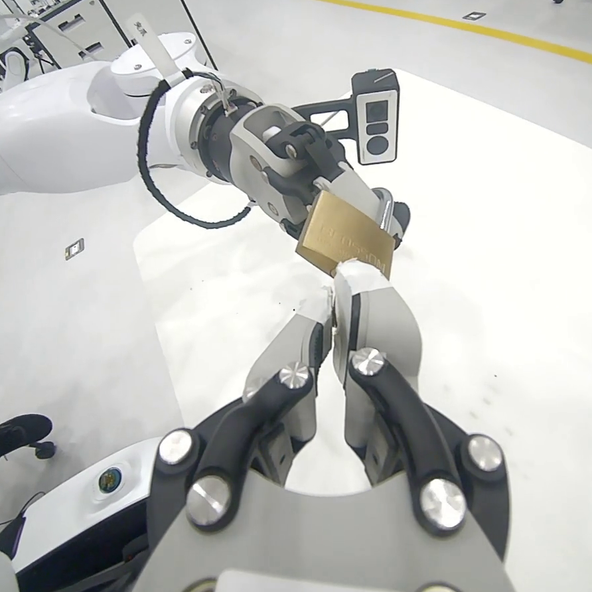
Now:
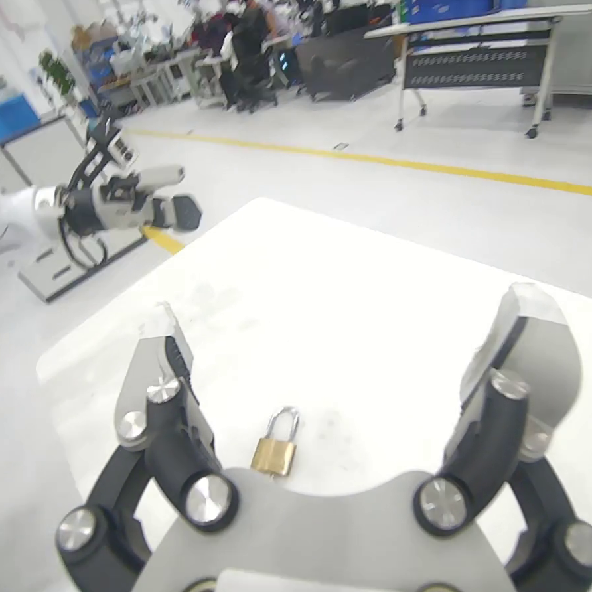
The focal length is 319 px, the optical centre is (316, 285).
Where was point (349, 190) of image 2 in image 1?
[478, 76]
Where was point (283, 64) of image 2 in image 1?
out of view
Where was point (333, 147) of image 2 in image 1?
[464, 17]
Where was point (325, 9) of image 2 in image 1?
out of view
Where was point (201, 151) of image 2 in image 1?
[299, 12]
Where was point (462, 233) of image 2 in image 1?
out of view
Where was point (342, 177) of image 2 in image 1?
[471, 58]
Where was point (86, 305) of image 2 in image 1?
[175, 181]
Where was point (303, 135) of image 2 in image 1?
out of view
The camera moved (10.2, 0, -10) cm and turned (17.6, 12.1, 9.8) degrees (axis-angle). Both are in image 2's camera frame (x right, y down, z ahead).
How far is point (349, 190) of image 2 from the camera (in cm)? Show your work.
In image 1: (478, 76)
Lens distortion: too large to triangulate
Depth ~ 240.8 cm
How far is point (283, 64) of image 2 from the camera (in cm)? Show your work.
In image 1: out of view, so can't triangulate
Depth ~ 506.8 cm
